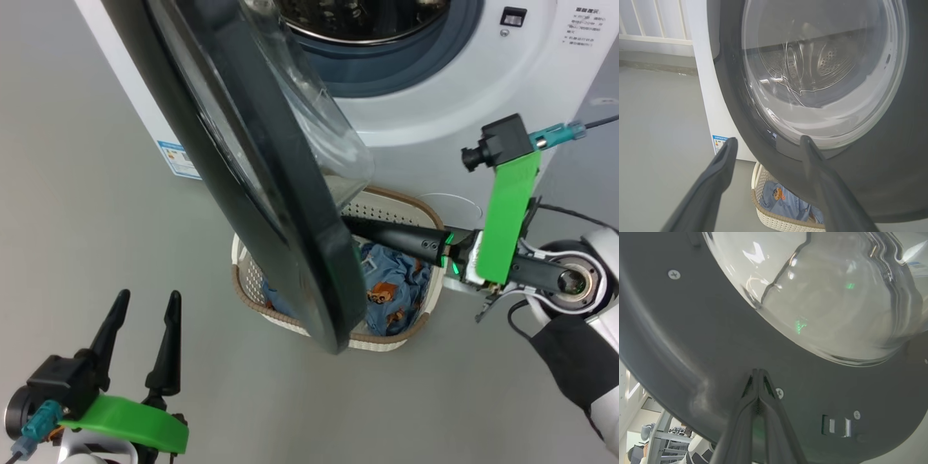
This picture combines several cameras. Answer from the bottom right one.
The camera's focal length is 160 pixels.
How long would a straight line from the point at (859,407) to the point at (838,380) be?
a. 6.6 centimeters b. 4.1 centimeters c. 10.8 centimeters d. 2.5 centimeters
d
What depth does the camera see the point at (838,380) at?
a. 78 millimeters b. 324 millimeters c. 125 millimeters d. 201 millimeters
c
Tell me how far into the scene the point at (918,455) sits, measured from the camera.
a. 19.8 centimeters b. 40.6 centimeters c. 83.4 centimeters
b
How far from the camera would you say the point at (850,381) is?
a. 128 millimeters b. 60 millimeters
a
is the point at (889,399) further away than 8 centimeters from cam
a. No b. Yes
b
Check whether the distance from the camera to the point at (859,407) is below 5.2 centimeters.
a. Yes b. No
b
